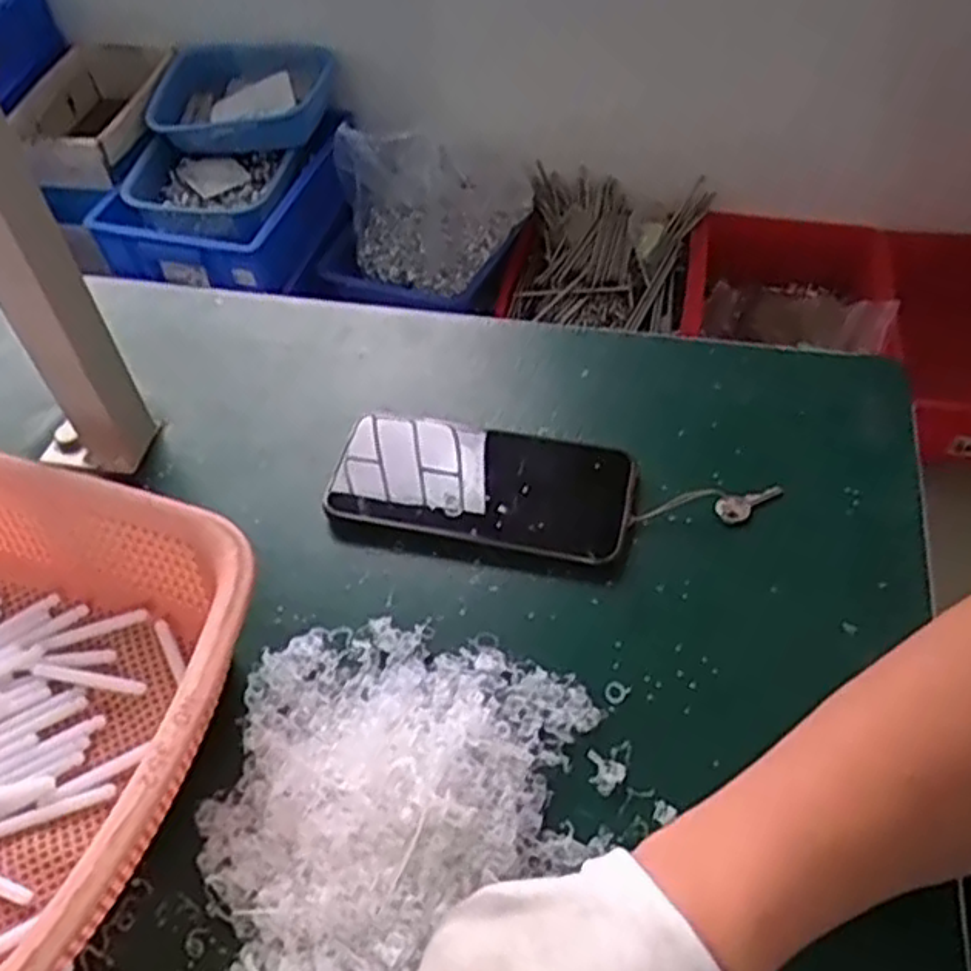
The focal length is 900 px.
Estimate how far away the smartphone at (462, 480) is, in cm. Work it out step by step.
Edge pixels: (338, 461), (634, 516)
Physical span parallel to the image plane ≈ 16.4 cm
Span in the image = √((634 − 338)² + (516 − 461)²) = 301 px
Depth = focal length × physical span / span in the image = 900 × 16.4 / 301 = 49.0 cm
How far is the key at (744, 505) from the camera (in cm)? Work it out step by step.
Edge pixels: (713, 507), (782, 494)
Physical span parallel to the image plane ≈ 3.8 cm
Span in the image = √((782 − 713)² + (507 − 494)²) = 70 px
Depth = focal length × physical span / span in the image = 900 × 3.8 / 70 = 48.9 cm
